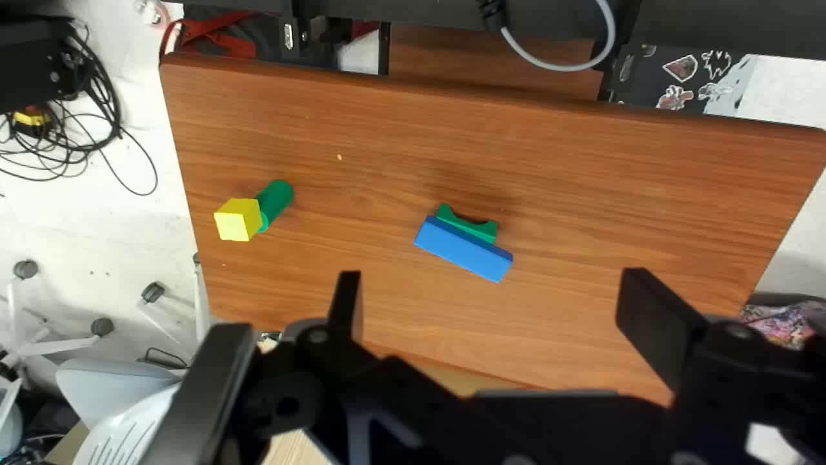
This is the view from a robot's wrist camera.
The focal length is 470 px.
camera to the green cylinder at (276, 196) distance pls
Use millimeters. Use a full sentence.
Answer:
The z-distance from the camera to the green cylinder at (276, 196) is 480 mm.
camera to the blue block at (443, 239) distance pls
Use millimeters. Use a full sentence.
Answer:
The z-distance from the camera to the blue block at (443, 239) is 439 mm.
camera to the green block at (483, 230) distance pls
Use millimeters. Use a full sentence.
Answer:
The z-distance from the camera to the green block at (483, 230) is 449 mm.
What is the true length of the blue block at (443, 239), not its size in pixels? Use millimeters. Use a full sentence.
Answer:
The longest visible dimension of the blue block at (443, 239) is 90 mm.
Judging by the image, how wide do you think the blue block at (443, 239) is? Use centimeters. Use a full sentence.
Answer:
The real-world width of the blue block at (443, 239) is close to 3.1 cm.
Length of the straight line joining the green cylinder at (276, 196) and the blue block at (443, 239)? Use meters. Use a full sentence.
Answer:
The vector from the green cylinder at (276, 196) to the blue block at (443, 239) has a length of 0.177 m.
